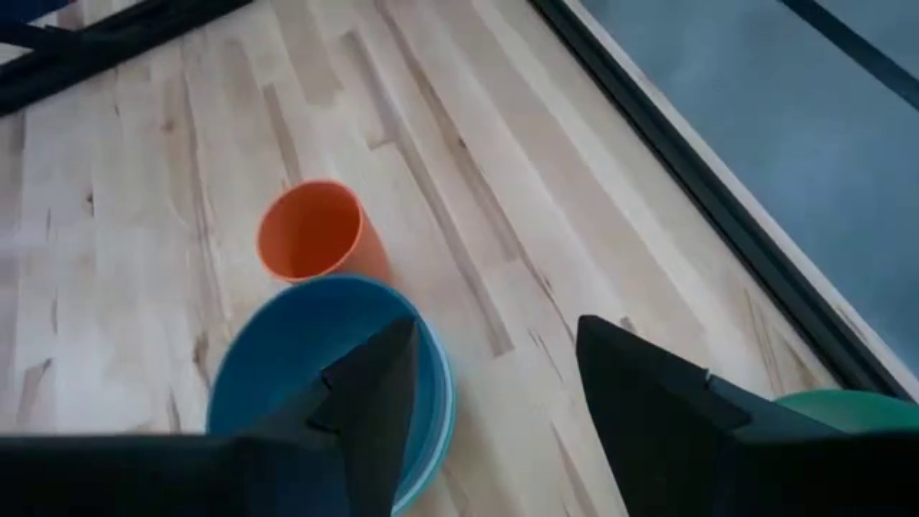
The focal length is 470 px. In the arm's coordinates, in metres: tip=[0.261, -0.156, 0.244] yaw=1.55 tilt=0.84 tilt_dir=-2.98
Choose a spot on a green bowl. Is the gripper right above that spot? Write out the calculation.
Green bowl: pixel (847, 410)
Going straight down, the gripper lands at: (546, 442)
Error right in the image ≈ 0.173 m
Error up in the image ≈ 0.010 m
Image right, in the arm's axes = (cos(yaw), sin(yaw)) = (cos(1.55), sin(1.55)) = (0.021, 1.000)
Image up, in the arm's axes = (-sin(yaw), cos(yaw)) = (-1.000, 0.021)
Move = error right × image right + error up × image up = 0.173 × (0.021, 1.000) + 0.010 × (-1.000, 0.021) = (-0.006, 0.173) m
New position = tip + move = (0.261, -0.156) + (-0.006, 0.173) = (0.255, 0.017) m
Distance to move = √((-0.006)² + 0.173²) = 0.173 m
Lined up (within 0.02 m)? 0.173 ≥ 0.02, so no
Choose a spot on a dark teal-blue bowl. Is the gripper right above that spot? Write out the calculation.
Dark teal-blue bowl: pixel (287, 345)
Going straight down, the gripper lands at: (546, 442)
Error right in the image ≈ -0.166 m
Error up in the image ≈ 0.058 m
Image right, in the arm's axes = (cos(yaw), sin(yaw)) = (cos(1.55), sin(1.55)) = (0.021, 1.000)
Image up, in the arm's axes = (-sin(yaw), cos(yaw)) = (-1.000, 0.021)
Move = error right × image right + error up × image up = -0.166 × (0.021, 1.000) + 0.058 × (-1.000, 0.021) = (-0.061, -0.165) m
New position = tip + move = (0.261, -0.156) + (-0.061, -0.165) = (0.200, -0.321) m
Distance to move = √((-0.061)² + (-0.165)²) = 0.176 m
Lined up (within 0.02 m)? 0.176 ≥ 0.02, so no
